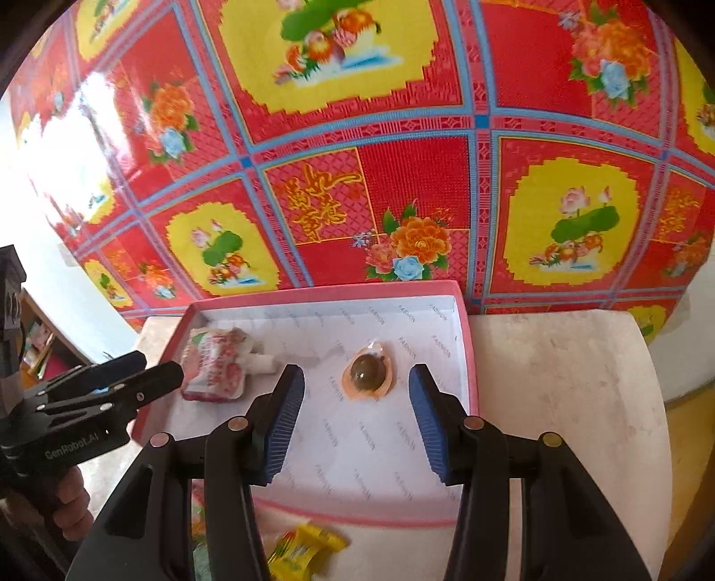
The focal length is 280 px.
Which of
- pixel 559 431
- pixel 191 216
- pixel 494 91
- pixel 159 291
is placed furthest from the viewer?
pixel 159 291

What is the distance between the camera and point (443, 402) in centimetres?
8.7

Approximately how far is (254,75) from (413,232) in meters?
0.147

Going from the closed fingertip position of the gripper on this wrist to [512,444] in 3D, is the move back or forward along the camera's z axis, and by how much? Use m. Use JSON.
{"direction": "back", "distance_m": 0.062}

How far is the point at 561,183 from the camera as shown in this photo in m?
0.125

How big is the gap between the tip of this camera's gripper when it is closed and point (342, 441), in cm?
7.6

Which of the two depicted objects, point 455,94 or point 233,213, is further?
point 233,213

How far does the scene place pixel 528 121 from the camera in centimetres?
10.5

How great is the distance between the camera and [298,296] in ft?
0.811

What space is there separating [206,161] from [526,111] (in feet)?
0.680

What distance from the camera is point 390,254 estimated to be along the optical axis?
0.654ft

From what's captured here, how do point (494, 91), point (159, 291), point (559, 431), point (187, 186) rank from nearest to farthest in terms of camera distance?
point (494, 91) → point (559, 431) → point (187, 186) → point (159, 291)

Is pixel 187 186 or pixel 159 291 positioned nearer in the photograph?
pixel 187 186

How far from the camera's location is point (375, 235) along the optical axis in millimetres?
189

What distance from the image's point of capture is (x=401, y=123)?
0.127 m

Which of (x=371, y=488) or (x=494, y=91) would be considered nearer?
(x=494, y=91)

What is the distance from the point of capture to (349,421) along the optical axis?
180 mm

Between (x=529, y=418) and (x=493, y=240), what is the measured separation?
0.413ft

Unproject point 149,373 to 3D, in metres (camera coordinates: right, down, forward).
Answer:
(-0.123, 0.044, 0.123)

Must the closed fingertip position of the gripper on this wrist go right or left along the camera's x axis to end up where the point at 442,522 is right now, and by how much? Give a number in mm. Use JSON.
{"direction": "right", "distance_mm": 42}

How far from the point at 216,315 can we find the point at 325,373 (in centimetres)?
15.6

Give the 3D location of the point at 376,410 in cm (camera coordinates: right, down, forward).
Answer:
(1.3, 7.8, 18.2)

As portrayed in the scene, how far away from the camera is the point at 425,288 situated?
0.215 m

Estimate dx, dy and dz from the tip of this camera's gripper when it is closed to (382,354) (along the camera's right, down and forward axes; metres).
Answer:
(0.017, 0.005, 0.074)

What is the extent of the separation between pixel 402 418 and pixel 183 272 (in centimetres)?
25.8

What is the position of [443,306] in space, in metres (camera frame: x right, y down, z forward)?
(0.071, 0.006, 0.221)

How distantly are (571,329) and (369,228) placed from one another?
0.614 feet
